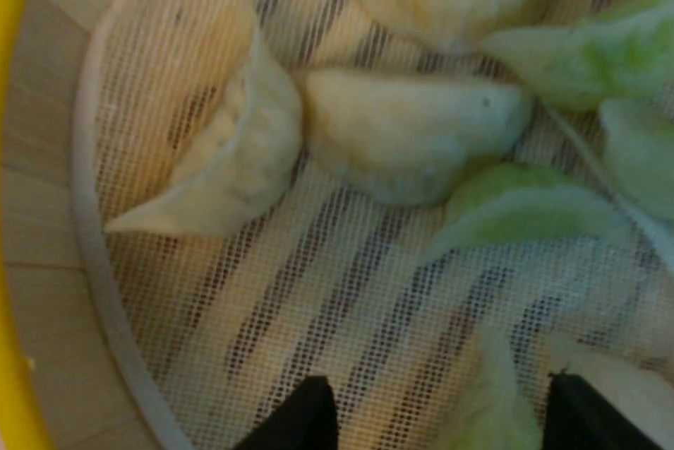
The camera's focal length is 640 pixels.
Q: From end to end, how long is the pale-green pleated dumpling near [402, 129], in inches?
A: 1.9 in end to end.
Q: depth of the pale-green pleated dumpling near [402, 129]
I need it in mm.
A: Looks like 138 mm.
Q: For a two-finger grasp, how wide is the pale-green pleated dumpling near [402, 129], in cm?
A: 2.8 cm wide.
